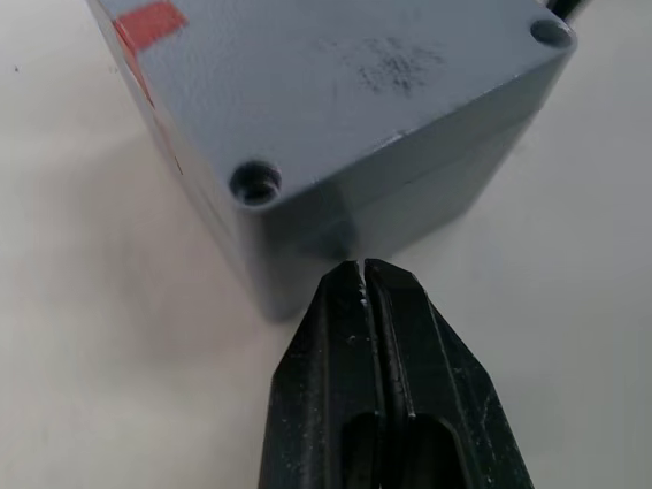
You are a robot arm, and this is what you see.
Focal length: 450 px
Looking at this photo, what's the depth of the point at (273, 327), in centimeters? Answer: 11.0 cm
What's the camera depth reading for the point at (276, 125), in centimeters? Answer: 6.9 cm
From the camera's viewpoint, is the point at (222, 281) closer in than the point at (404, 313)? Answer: no
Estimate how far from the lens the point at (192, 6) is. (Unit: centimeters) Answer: 8.1 cm
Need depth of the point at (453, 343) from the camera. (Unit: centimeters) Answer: 6.7 cm
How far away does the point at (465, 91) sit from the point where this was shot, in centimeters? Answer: 7.3 cm
